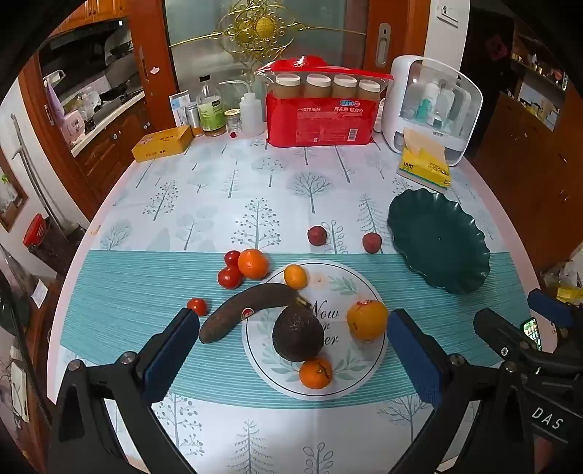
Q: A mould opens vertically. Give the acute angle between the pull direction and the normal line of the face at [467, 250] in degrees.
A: 8
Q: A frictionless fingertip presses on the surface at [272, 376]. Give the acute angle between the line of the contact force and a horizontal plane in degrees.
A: 90
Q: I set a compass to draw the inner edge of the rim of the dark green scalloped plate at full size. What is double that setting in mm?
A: 218
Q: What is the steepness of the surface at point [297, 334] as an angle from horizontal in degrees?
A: 5
